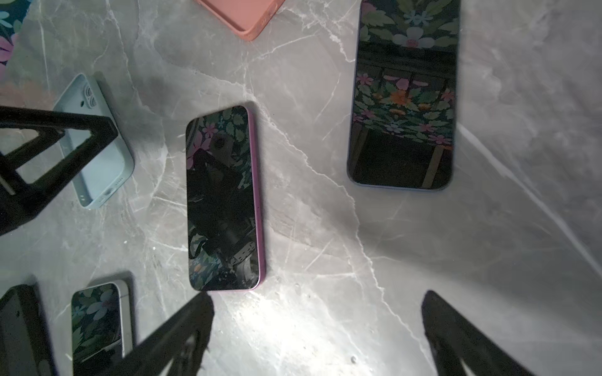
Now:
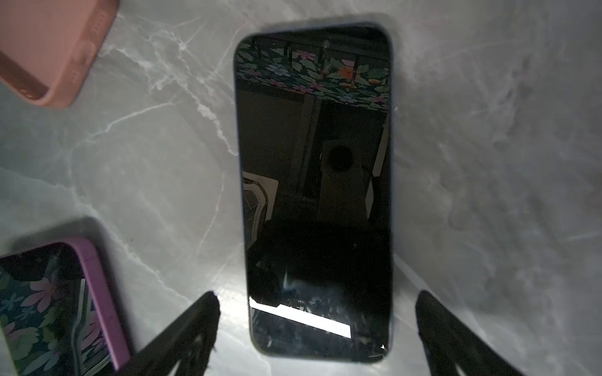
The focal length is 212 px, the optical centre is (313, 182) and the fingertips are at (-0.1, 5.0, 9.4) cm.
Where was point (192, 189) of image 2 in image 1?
[318, 83]
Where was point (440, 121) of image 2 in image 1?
[492, 35]
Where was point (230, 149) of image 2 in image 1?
[347, 58]
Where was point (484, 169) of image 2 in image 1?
[526, 64]
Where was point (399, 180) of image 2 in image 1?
[462, 73]
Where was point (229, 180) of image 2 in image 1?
[343, 76]
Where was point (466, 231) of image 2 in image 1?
[513, 105]
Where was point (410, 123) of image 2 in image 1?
[471, 38]
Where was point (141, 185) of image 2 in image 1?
[286, 81]
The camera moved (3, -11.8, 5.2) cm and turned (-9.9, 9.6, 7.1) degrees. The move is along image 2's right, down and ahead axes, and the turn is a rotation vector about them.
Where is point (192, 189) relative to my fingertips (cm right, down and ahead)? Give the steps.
Same point in image 1: (318, 83)
Lens distortion: small
Corrected for the turn = (318, 83) rotated by (9.9, -9.6, -7.1) degrees = (265, 34)
Parallax in y = 34 - 189 = -155 px
Pixels from centre = 34 - 182 = -148 px
Depth = (focal length × move down - pixels from centre × move ahead) / parallax = (212 × (-11.8) - (-148) × 5.2) / (-155) = (-2501.6 - (-769.6)) / (-155) = -1732 / (-155) = 11.2 cm
Right of the camera = (x - centre x) × depth / focal length = (192 - 313) × 11.2 / 212 = -6.4 cm
Down from the camera = (y - centre y) × depth / focal length = (189 - 182) × 11.2 / 212 = 0.4 cm
Offset = (right, down, depth) - fingertips = (-6.4, 0.4, 11.2) - (-0.1, 5.0, 9.4) = (-6.3, -4.6, 1.8) cm
Between the fingers? no
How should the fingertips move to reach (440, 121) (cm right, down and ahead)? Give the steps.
Same point in image 1: (492, 35)
Lens distortion: small
Corrected for the turn = (492, 35) rotated by (9.9, -9.6, -7.1) degrees = (438, -25)
Parallax in y = -25 - 121 = -146 px
Pixels from centre = -25 - 182 = -207 px
Depth = (focal length × move down - pixels from centre × move ahead) / parallax = (212 × (-11.8) - (-207) × 5.2) / (-146) = (-2501.6 - (-1076.4)) / (-146) = -1425.2 / (-146) = 9.8 cm
Right of the camera ≈ 5.8 cm
Down from the camera ≈ -2.6 cm
Offset = (right, down, depth) - fingertips = (5.8, -2.6, 9.8) - (-0.1, 5.0, 9.4) = (5.9, -7.6, 0.4) cm
Between the fingers? no
